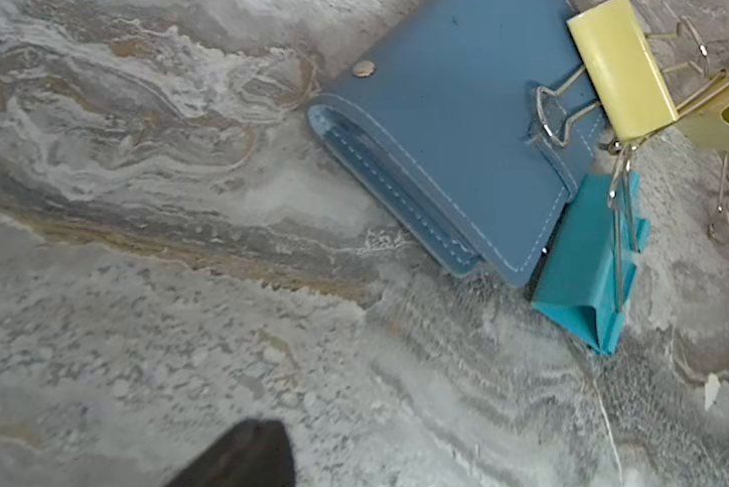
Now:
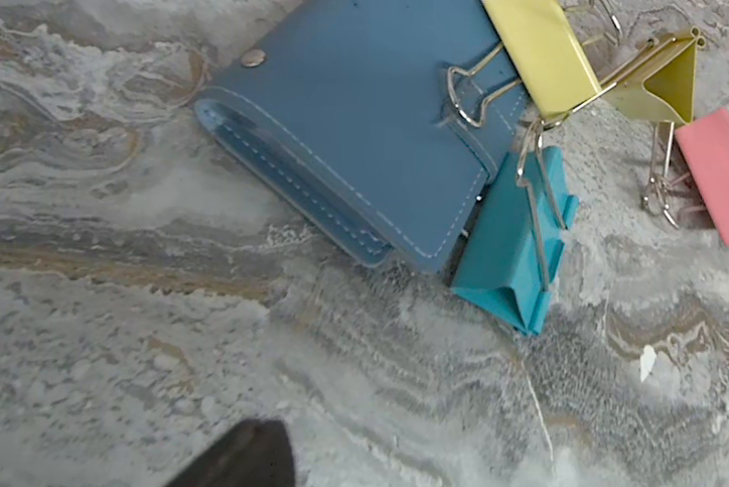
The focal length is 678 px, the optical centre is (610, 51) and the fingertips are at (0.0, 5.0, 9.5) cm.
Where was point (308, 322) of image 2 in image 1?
[400, 326]
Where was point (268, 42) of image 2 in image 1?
[375, 54]
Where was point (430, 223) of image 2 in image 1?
[515, 237]
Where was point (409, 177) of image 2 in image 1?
[496, 192]
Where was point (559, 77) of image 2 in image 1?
[637, 102]
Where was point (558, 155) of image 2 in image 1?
[633, 178]
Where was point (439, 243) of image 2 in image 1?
[524, 258]
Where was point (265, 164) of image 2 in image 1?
[367, 171]
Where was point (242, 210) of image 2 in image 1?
[343, 213]
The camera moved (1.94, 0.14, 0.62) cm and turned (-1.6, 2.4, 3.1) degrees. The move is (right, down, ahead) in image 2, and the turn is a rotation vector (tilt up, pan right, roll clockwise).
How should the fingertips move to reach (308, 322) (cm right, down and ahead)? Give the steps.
Match in image 1: (400, 326)
Lens distortion: small
Corrected for the turn = (400, 326) rotated by (1.6, -2.4, -3.1) degrees = (386, 319)
Disparity in x = 386 − 308 = 78 px
Pixels from centre = 386 − 610 = -224 px
Depth = (focal length × move right − pixels from centre × move ahead) ÷ disparity = (678 × 1.94 − (-224) × 0.62) ÷ 78 = (1315.32 − (-138.88)) ÷ 78 = 1454.2 ÷ 78 = 18.6 cm
Right of the camera ≈ -8.3 cm
Down from the camera ≈ 7.0 cm
From the fingertips = (right, down, depth) − fingertips = (-8.3, 7.0, 18.6) − (0.0, 5.0, 9.5) = (-8.3, 2.0, 9.1) cm
Would the fingertips close on that exact spot? no
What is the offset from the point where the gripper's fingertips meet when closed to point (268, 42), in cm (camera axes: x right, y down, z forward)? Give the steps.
Match in image 1: (375, 54)
Lens distortion: small
Corrected for the turn = (375, 54) rotated by (1.6, -2.4, -3.1) degrees = (343, 49)
Disparity in x = 343 − 268 = 75 px
Pixels from centre = 343 − 610 = -267 px
Depth = (focal length × move right − pixels from centre × move ahead) ÷ disparity = (678 × 1.94 − (-267) × 0.62) ÷ 75 = (1315.32 − (-165.54)) ÷ 75 = 1480.86 ÷ 75 = 19.7 cm
Right of the camera = (x − centre x) × depth ÷ focal length = (268 − 610) × 19.7 ÷ 678 = -9.9 cm
Down from the camera = (y − centre y) × depth ÷ focal length = (42 − 51) × 19.7 ÷ 678 = -0.3 cm
From the fingertips = (right, down, depth) − fingertips = (-9.9, -0.3, 19.7) − (0.0, 5.0, 9.5) = (-9.9, -5.3, 10.2) cm
Would the fingertips close on that exact spot? no
